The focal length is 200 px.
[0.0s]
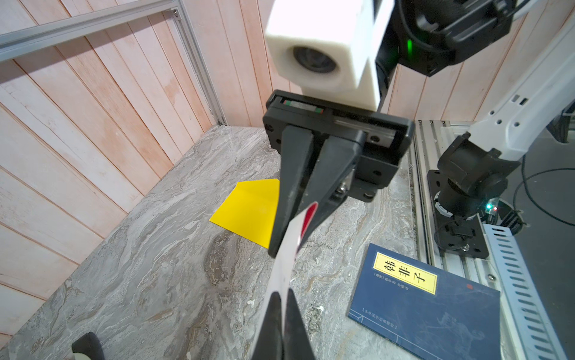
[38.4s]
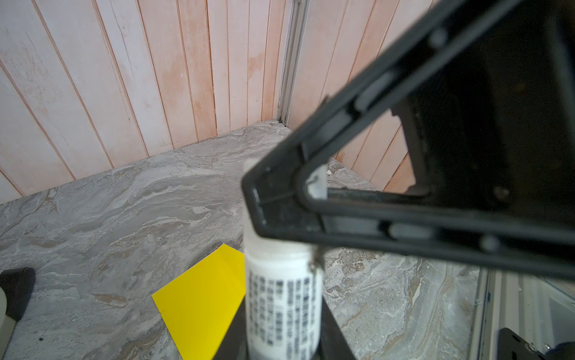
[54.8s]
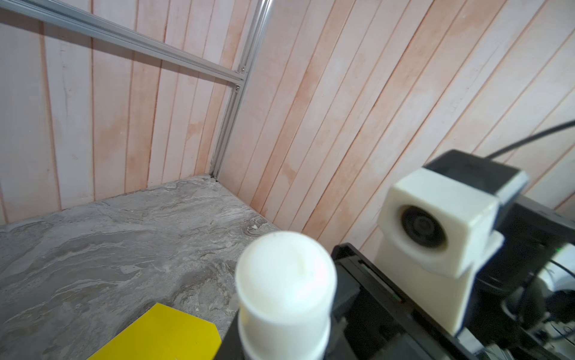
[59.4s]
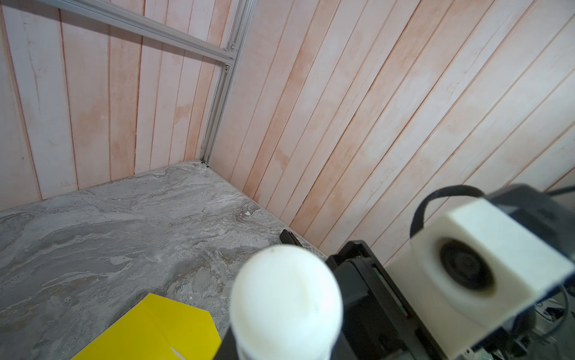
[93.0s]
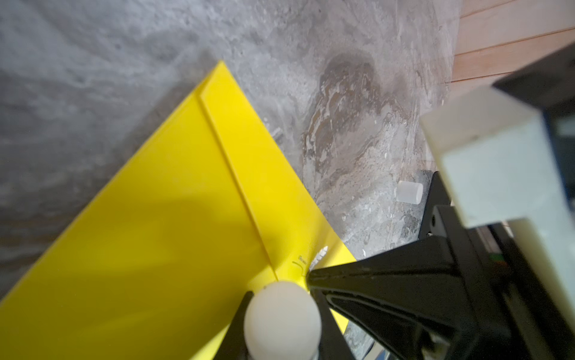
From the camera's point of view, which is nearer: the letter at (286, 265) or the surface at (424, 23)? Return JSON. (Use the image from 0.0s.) {"result": "letter at (286, 265)"}
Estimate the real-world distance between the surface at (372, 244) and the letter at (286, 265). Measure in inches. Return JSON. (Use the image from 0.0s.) {"result_in": 13.3}
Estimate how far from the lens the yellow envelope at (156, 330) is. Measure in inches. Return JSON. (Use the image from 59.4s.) {"result_in": 13.8}
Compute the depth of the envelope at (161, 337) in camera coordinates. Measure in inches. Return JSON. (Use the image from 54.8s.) {"result_in": 3.1}
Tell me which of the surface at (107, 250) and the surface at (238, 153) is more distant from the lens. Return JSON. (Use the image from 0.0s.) {"result": "surface at (238, 153)"}
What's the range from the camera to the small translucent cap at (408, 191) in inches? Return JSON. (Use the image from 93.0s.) {"result_in": 10.0}
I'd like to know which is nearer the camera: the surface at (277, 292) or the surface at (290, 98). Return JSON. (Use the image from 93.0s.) {"result": "surface at (277, 292)"}
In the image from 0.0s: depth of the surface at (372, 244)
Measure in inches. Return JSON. {"result_in": 15.0}
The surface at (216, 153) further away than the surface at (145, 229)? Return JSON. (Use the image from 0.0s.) {"result": true}
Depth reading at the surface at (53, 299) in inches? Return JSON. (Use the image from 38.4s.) {"result_in": 11.0}
